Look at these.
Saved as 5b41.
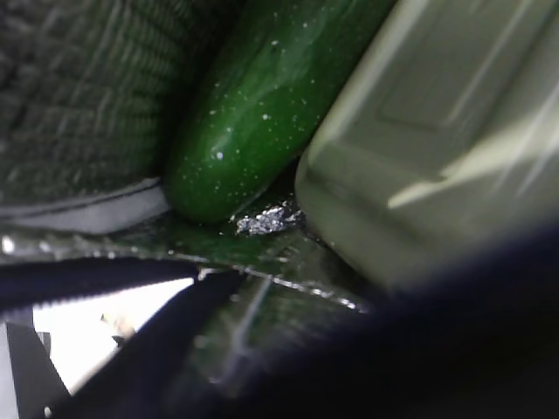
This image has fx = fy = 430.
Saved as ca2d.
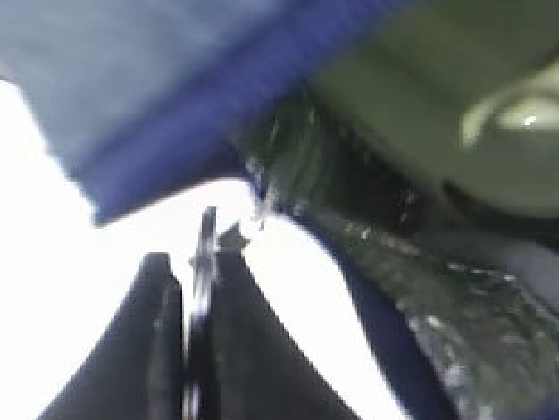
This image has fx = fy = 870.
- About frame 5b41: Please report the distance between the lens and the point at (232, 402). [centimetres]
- Looking through the camera, the point at (232, 402) is about 5.8cm away.
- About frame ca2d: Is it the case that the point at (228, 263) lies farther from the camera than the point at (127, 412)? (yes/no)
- yes
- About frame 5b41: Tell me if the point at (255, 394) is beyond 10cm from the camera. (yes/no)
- no
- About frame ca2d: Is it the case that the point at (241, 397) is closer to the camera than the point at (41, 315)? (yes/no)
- yes
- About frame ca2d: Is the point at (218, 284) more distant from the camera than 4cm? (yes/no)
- yes
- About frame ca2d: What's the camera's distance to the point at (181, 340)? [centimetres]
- The point at (181, 340) is at a depth of 9.7cm.
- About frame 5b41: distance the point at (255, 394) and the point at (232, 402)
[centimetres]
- In the real scene, the point at (255, 394) and the point at (232, 402) are separated by 0.4cm, point to point.
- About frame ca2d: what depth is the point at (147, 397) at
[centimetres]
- The distance from the camera to the point at (147, 397) is 8.3cm.
